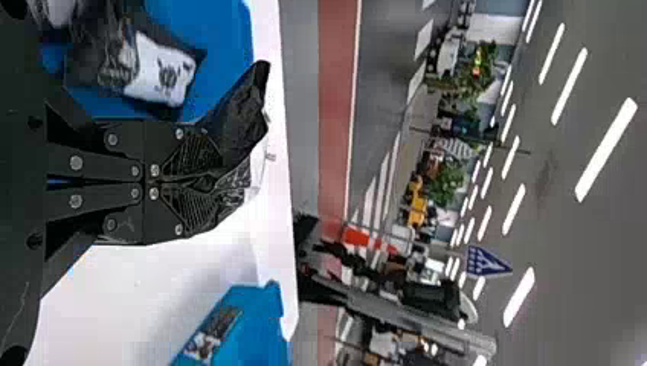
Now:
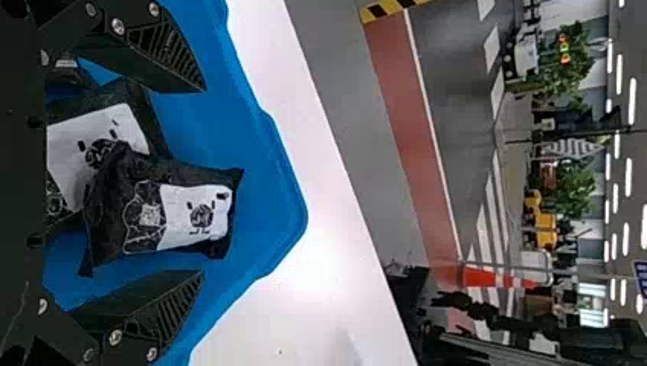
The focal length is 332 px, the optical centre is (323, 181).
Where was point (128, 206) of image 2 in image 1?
[111, 38]
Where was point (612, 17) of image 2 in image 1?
[518, 49]
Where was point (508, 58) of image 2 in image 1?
[434, 53]
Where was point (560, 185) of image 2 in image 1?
[438, 176]
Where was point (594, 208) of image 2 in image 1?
[456, 201]
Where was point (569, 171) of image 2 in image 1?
[449, 167]
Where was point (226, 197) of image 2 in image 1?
[190, 69]
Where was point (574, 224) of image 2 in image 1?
[438, 212]
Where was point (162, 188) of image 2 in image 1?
[138, 36]
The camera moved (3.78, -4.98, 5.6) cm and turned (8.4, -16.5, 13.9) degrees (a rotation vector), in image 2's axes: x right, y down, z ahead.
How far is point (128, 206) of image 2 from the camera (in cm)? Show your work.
In image 1: (111, 38)
Lens distortion: small
With the camera's turn undone = (111, 38) rotated by (-8.4, 16.5, -13.9) degrees = (215, 142)
Disparity in x = 215 - 128 = 87 px
Pixels from centre = 215 - 323 = -108 px
Depth = (focal length * move right - pixels from centre * move ahead) / disparity = (332 * 3.78 - (-108) * 5.6) / 87 = (1254.96 - (-604.8)) / 87 = 1859.76 / 87 = 21.4 cm
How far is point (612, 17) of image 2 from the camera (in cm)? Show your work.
In image 1: (518, 49)
Lens distortion: small
With the camera's turn undone = (518, 49) rotated by (-8.4, 16.5, -13.9) degrees = (614, 18)
Disparity in x = 614 - 612 = 2 px, too small to triangulate
Depth ≈ 877.6 cm
